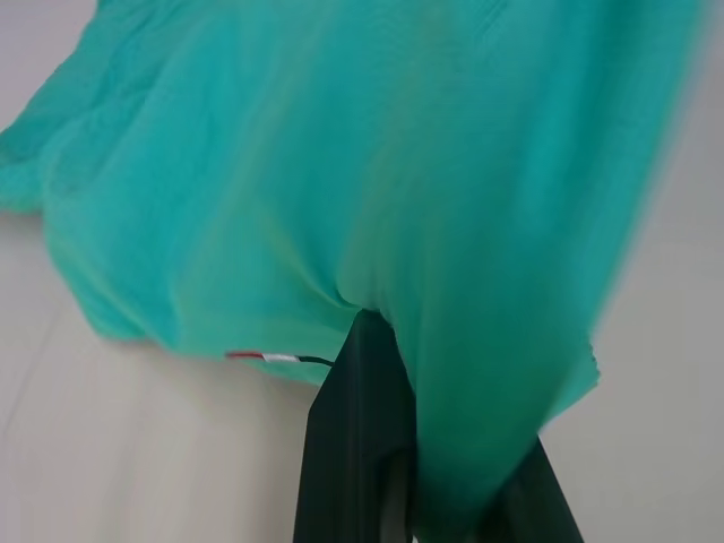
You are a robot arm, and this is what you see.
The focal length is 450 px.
(1) What's the distance to pixel <10, 467> from the camera position?
Solution: About 207 mm.
(2) camera to pixel <80, 508> distance pls
Solution: About 194 mm.
(3) How far from the camera would you say pixel <394, 419> is?
Solution: About 61 mm.
(4) Checking: how far is pixel <122, 421> from my camera right now?
Solution: About 205 mm.
(5) How much larger is the depth of pixel <101, 499> than that of pixel <371, 290>?
Solution: About 112 mm.
(6) i need the depth for pixel <334, 396>
Solution: About 65 mm.
(7) Distance of pixel <394, 419> relative to pixel <80, 508>?
Solution: About 204 mm.
